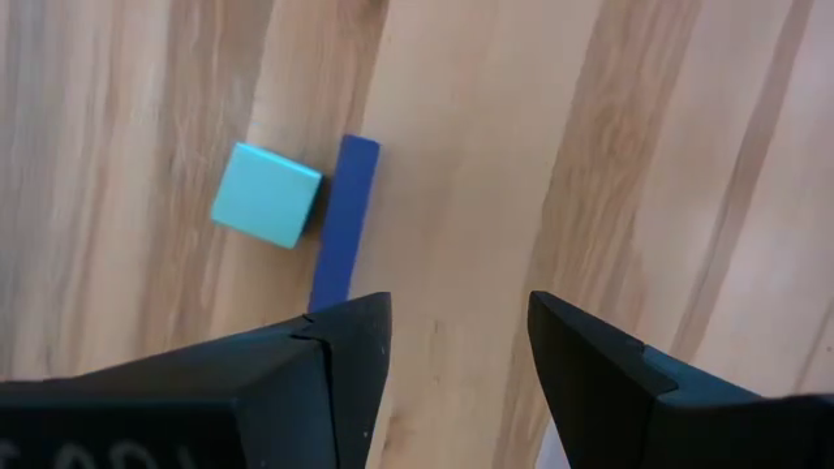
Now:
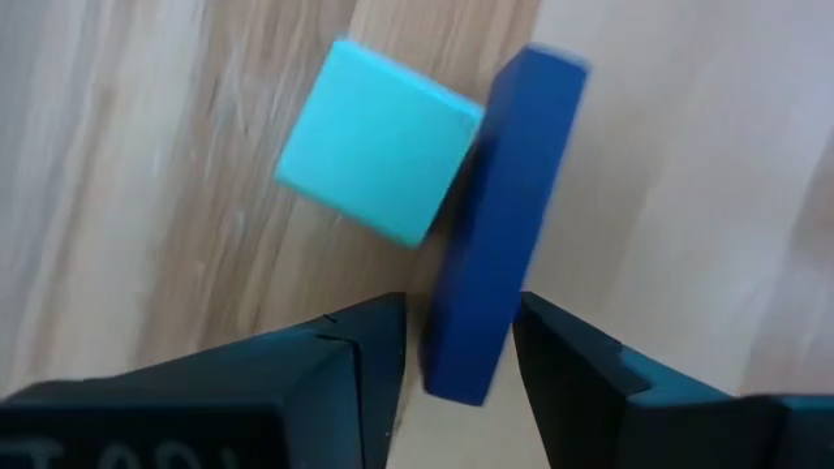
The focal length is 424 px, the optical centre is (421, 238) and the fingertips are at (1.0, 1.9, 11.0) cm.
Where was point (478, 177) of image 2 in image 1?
[325, 208]
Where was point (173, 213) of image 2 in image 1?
[153, 237]
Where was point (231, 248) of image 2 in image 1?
[192, 253]
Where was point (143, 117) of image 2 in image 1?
[127, 182]
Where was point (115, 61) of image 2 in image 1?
[106, 151]
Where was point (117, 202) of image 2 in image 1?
[116, 235]
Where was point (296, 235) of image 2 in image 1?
[232, 242]
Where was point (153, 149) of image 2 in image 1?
[135, 202]
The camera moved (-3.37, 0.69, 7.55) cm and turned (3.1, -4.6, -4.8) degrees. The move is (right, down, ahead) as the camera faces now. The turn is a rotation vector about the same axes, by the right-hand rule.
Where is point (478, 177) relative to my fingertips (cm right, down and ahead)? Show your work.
Match in image 1: (325, 208)
Lens distortion: small
Corrected for the turn = (325, 208) rotated by (-3.1, 4.6, 4.8) degrees = (362, 225)
Parallax in x = 362 - 478 = -116 px
Pixels from centre = 362 - 421 = -59 px
Depth = (focal length * move right - pixels from centre * move ahead) / parallax = (424 * (-3.37) - (-59) * 7.55) / (-116) = (-1428.88 - (-445.45)) / (-116) = -983.43 / (-116) = 8.5 cm
Right of the camera = (x - centre x) * depth / focal length = (478 - 421) * 8.5 / 424 = 1.1 cm
Down from the camera = (y - centre y) * depth / focal length = (177 - 238) * 8.5 / 424 = -1.2 cm
From the fingertips = (right, down, depth) - fingertips = (1.1, -1.2, 8.5) - (1.0, 1.9, 11.0) = (0.1, -3.1, -2.5) cm
Is that point where the fingertips would close? no
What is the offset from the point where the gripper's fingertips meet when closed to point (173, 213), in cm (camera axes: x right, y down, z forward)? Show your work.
Match in image 1: (153, 237)
Lens distortion: small
Corrected for the turn = (153, 237) rotated by (-3.1, 4.6, 4.8) degrees = (198, 239)
Parallax in y = 239 - 213 = 26 px
Pixels from centre = 239 - 238 = 1 px
Depth = (focal length * move down - pixels from centre * move ahead) / parallax = (424 * 0.69 - 1 * 7.55) / 26 = (292.56 - 7.55) / 26 = 285.01 / 26 = 11.0 cm
Right of the camera = (x - centre x) * depth / focal length = (173 - 421) * 11.0 / 424 = -6.4 cm
Down from the camera = (y - centre y) * depth / focal length = (213 - 238) * 11.0 / 424 = -0.6 cm
From the fingertips = (right, down, depth) - fingertips = (-6.4, -0.6, 11.0) - (1.0, 1.9, 11.0) = (-7.4, -2.5, 0.0) cm
Is that point where the fingertips would close? no
